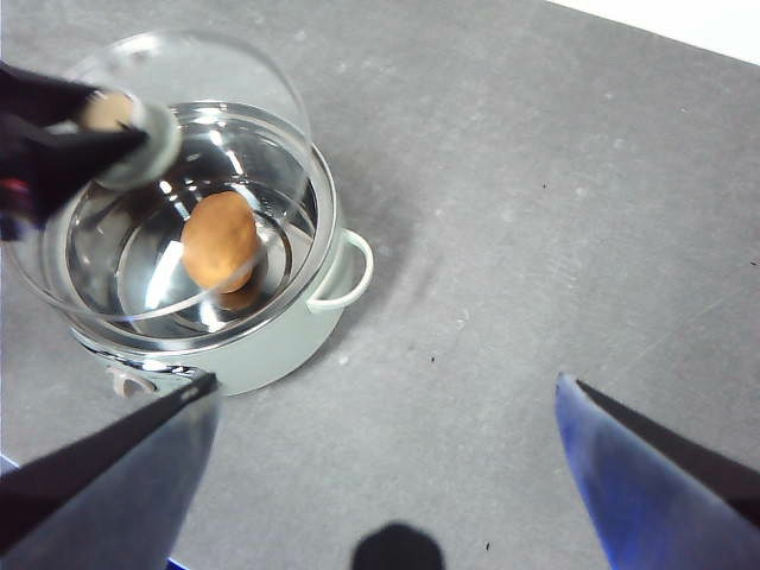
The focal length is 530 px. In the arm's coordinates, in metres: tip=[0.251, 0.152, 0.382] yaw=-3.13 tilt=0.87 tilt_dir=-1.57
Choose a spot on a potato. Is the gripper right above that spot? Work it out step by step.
Potato: at (220, 241)
Where the gripper would land: (377, 521)
Error right in the image ≈ -0.137 m
Error up in the image ≈ 0.205 m
Image right, in the arm's axes = (cos(yaw), sin(yaw)) = (cos(-3.13), sin(-3.13)) = (-1.000, -0.012)
Image up, in the arm's axes = (-sin(yaw), cos(yaw)) = (0.012, -1.000)
Move = error right × image right + error up × image up = -0.137 × (-1.000, -0.012) + 0.205 × (0.012, -1.000) = (0.139, -0.203) m
Target = tip + move = (0.251, 0.152) + (0.139, -0.203) = (0.390, -0.051) m
Length of the move = √(0.139² + (-0.203)²) = 0.246 m
Lined up (within 0.02 m)? 0.246 ≥ 0.02, so no
